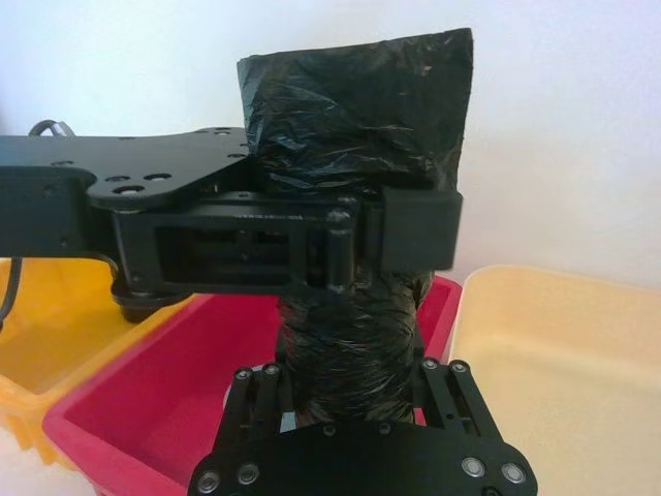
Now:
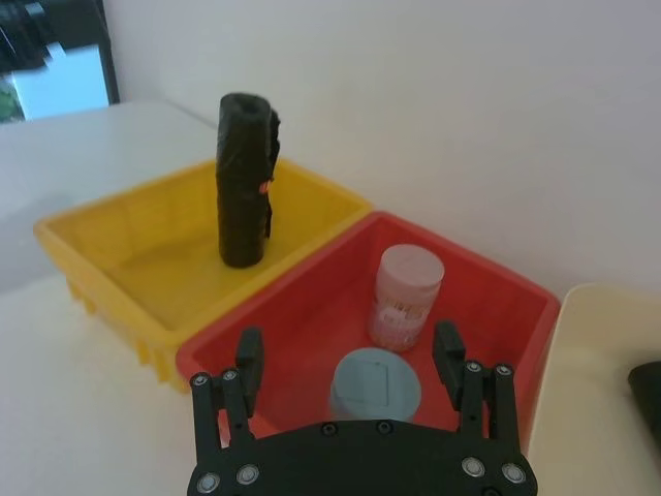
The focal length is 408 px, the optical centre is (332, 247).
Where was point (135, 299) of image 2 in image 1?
[20, 376]
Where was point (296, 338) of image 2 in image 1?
[208, 381]
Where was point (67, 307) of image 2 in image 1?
out of view
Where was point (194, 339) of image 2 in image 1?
[68, 396]
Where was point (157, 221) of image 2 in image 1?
[44, 288]
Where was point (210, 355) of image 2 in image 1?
[91, 412]
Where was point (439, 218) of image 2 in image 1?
hidden
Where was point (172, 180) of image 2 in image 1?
hidden
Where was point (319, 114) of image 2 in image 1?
hidden
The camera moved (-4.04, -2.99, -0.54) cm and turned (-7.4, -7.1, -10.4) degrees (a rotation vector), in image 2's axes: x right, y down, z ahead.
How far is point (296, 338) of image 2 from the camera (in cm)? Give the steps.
In image 1: (208, 381)
Lens distortion: small
Corrected for the turn = (208, 381) rotated by (7.4, 7.1, 10.4) degrees = (248, 303)
Shift in x = 248 − 296 = -48 px
Pixels from centre = 248 − 332 = -84 px
Depth = (focal length × move right − pixels from centre × move ahead) ÷ shift = (408 × (-4.04) − (-84) × (-0.54)) ÷ (-48) = (-1648.32 − 45.36) ÷ (-48) = -1693.68 ÷ (-48) = 35.3 cm
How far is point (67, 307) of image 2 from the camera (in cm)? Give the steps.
In image 1: out of view, so can't triangulate
Estimated depth ≈ 34.1 cm
